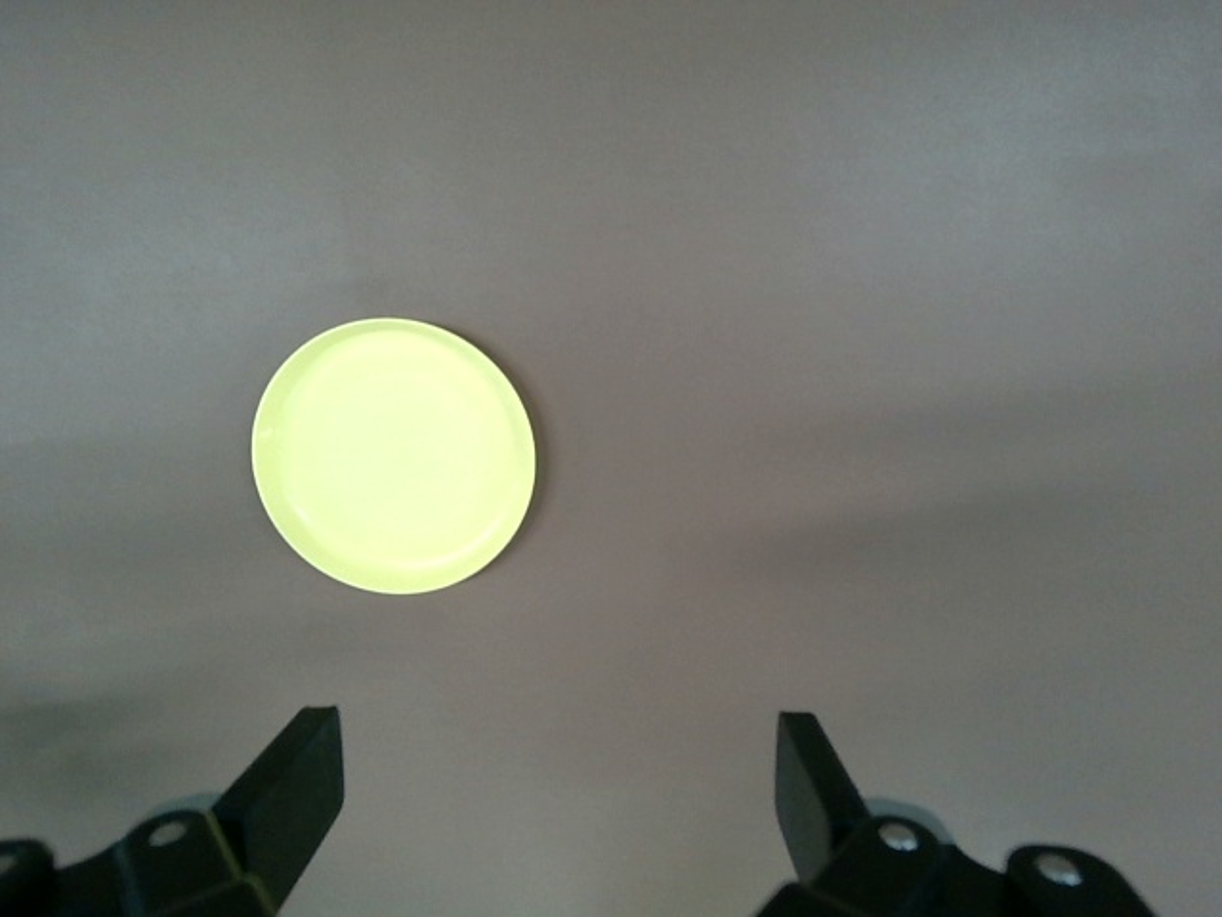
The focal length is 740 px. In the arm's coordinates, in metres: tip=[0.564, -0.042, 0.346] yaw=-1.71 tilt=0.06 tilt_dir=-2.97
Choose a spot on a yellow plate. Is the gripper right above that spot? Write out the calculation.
Yellow plate: at (392, 444)
Spot straight below the gripper: (585, 461)
Offset right in the picture ~ -0.129 m
Offset up in the picture ~ 0.014 m
Picture right, in the arm's axes = (cos(yaw), sin(yaw)) = (cos(-1.71), sin(-1.71)) = (-0.139, -0.990)
Picture up, in the arm's axes = (-sin(yaw), cos(yaw)) = (0.990, -0.139)
Move = offset right * picture right + offset up * picture up = -0.129 * (-0.139, -0.990) + 0.014 * (0.990, -0.139) = (0.032, 0.126) m
Target = tip + move = (0.564, -0.042) + (0.032, 0.126) = (0.596, 0.084) m
Length of the move = sqrt(0.032**2 + 0.126**2) = 0.130 m
Lined up (within 0.02 m)? 0.130 >= 0.02, so no
